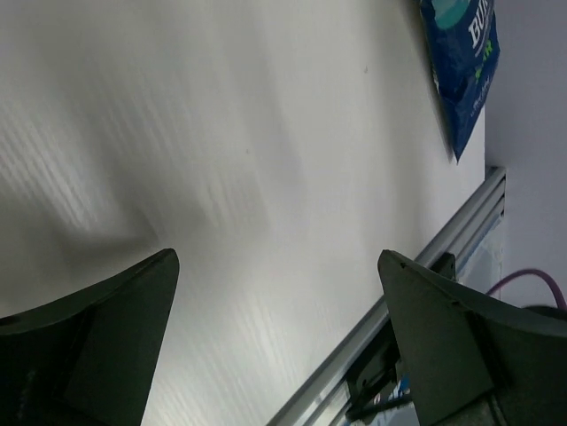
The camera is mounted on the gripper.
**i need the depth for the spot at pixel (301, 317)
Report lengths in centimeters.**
It's roughly 23.5 cm from the lens.

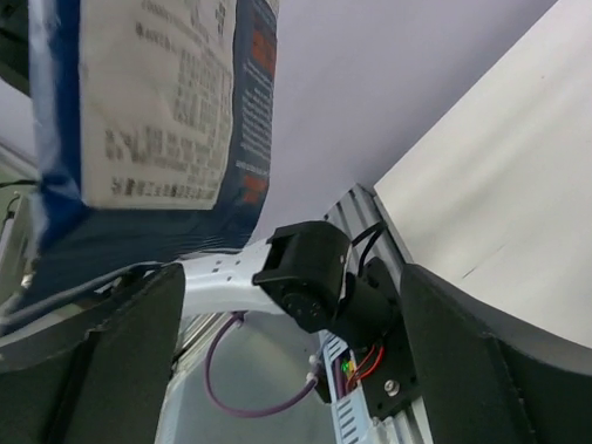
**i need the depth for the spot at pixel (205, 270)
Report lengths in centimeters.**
It's roughly 48.1 cm from the lens.

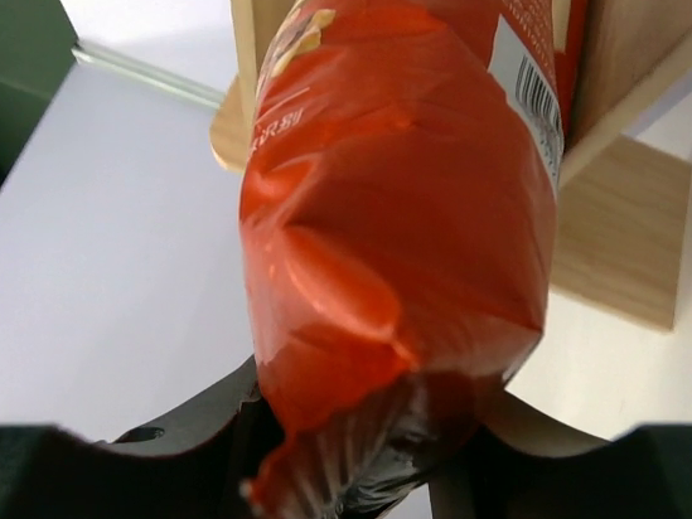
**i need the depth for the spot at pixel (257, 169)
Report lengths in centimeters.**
It's roughly 9.5 cm from the lens.

